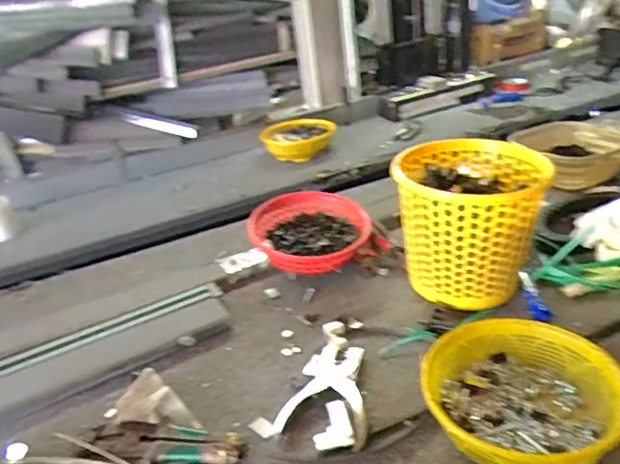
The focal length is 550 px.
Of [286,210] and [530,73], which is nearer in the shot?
[286,210]

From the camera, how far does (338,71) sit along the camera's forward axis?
218.5 centimetres

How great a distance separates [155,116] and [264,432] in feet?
4.960

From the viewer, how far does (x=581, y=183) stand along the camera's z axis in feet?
3.672

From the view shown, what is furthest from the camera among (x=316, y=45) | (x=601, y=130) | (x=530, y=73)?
(x=530, y=73)

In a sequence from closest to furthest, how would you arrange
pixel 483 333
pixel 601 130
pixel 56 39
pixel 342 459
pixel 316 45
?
pixel 342 459, pixel 483 333, pixel 601 130, pixel 56 39, pixel 316 45

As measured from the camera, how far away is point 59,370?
778 millimetres

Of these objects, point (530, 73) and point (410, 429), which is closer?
point (410, 429)

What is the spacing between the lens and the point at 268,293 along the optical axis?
2.917ft

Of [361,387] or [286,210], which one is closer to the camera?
[361,387]

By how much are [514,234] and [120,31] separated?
1456mm

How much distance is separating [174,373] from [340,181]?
3.656 ft

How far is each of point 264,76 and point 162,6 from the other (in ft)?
1.526

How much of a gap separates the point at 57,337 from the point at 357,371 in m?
0.461

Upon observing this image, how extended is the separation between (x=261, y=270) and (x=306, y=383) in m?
0.320

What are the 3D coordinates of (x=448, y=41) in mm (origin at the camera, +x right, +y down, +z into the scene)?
(601, -831, 2392)

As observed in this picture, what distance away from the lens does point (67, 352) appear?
2.659ft

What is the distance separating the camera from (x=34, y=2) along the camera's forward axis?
150.8 centimetres

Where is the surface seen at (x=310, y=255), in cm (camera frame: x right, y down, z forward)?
(0.2, 3.9, 90.6)

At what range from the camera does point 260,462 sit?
0.592 meters

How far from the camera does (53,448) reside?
66.9cm

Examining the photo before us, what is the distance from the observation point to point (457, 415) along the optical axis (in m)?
0.573

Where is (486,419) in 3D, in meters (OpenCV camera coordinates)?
(0.183, 0.195, 0.570)
